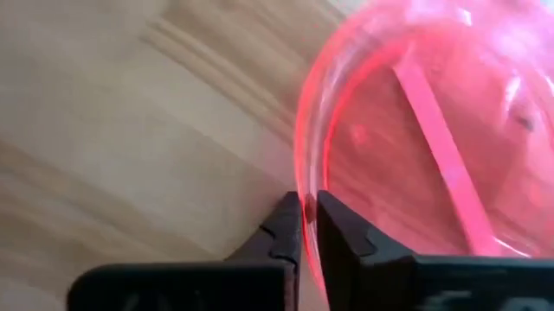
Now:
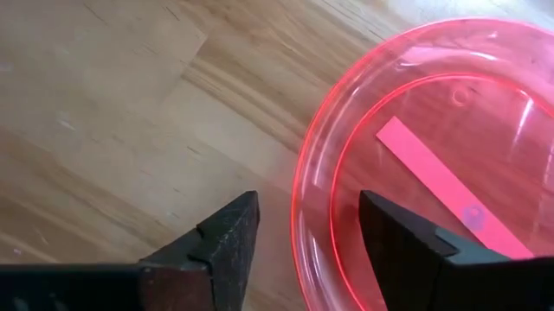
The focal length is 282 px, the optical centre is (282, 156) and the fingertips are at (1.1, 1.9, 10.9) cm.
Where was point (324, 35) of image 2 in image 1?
[298, 5]
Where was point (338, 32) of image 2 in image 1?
[312, 3]
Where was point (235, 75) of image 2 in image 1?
[203, 41]
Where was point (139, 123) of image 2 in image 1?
[96, 90]
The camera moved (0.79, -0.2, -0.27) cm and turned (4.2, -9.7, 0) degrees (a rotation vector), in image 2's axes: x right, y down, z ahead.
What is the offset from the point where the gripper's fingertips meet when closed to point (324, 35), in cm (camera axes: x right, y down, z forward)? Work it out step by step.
Same point in image 1: (298, 5)
Lens distortion: small
Without the rotation = (298, 5) rotated by (-4.2, 9.7, 0) degrees = (345, 27)
Shift in x = 345 - 324 = 21 px
Pixels from centre = 345 - 282 = 63 px
Depth = (focal length × move right - pixels from centre × move ahead) / shift = (282 × 0.79 - 63 × (-0.27)) / 21 = (222.78 - (-17.01)) / 21 = 239.79 / 21 = 11.4 cm
Right of the camera = (x - centre x) × depth / focal length = (324 - 282) × 11.4 / 282 = 1.7 cm
Down from the camera = (y - centre y) × depth / focal length = (35 - 156) × 11.4 / 282 = -4.9 cm
Offset = (right, down, depth) - fingertips = (1.7, -4.9, 11.4) - (1.1, 1.9, 10.9) = (0.6, -6.8, 0.5) cm
Between the fingers? no
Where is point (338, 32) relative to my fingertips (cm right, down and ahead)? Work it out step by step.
Same point in image 1: (312, 3)
Lens distortion: small
Without the rotation = (312, 3) rotated by (-4.2, 9.7, 0) degrees = (360, 24)
Shift in x = 360 - 338 = 22 px
Pixels from centre = 360 - 282 = 78 px
Depth = (focal length × move right - pixels from centre × move ahead) / shift = (282 × 0.79 - 78 × (-0.27)) / 22 = (222.78 - (-21.06)) / 22 = 243.84 / 22 = 11.1 cm
Right of the camera = (x - centre x) × depth / focal length = (338 - 282) × 11.1 / 282 = 2.2 cm
Down from the camera = (y - centre y) × depth / focal length = (32 - 156) × 11.1 / 282 = -4.9 cm
Offset = (right, down, depth) - fingertips = (2.2, -4.9, 11.1) - (1.1, 1.9, 10.9) = (1.1, -6.8, 0.2) cm
Between the fingers? no
